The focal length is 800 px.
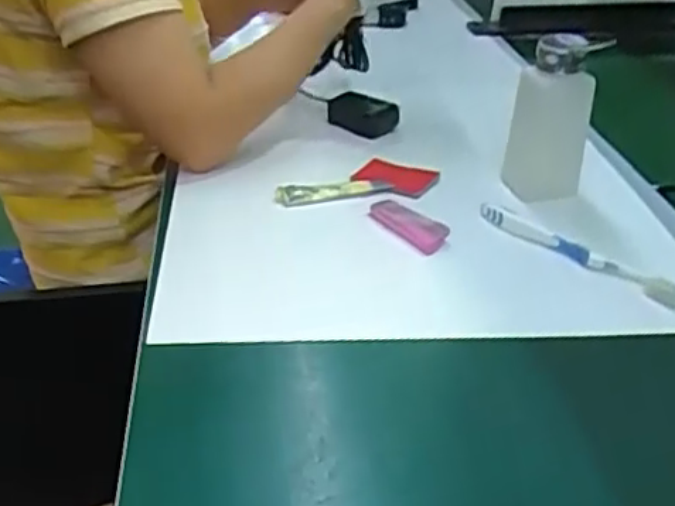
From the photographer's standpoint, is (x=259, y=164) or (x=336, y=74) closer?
(x=259, y=164)

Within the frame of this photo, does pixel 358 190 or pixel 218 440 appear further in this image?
pixel 358 190

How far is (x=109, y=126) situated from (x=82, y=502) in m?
0.42

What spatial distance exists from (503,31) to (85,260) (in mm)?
748

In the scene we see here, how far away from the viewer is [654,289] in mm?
608

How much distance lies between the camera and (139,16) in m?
0.69

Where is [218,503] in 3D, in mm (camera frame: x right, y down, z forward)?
(-67, 139, 427)

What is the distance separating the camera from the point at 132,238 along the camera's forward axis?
83.9 cm

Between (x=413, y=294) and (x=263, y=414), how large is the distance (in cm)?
28.4

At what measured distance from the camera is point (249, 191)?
29.27 inches

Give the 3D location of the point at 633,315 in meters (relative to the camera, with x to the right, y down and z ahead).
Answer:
(0.215, 0.049, 0.616)

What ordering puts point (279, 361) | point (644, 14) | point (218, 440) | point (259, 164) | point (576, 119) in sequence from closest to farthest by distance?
1. point (218, 440)
2. point (279, 361)
3. point (576, 119)
4. point (259, 164)
5. point (644, 14)

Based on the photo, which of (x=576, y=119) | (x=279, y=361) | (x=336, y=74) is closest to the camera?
(x=279, y=361)

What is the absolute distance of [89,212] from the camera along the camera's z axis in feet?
2.71

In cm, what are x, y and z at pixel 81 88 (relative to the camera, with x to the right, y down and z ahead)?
(-24.7, -15.6, 76.6)

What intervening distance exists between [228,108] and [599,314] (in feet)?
1.26

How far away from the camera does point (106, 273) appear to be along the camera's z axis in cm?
84.0

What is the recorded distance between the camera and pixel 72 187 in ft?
2.65

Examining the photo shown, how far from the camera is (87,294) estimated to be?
0.76 meters

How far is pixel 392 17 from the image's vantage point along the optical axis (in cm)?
120.5

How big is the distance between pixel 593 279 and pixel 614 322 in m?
0.04

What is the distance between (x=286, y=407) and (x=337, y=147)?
0.42m

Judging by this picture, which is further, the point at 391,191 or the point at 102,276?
the point at 102,276
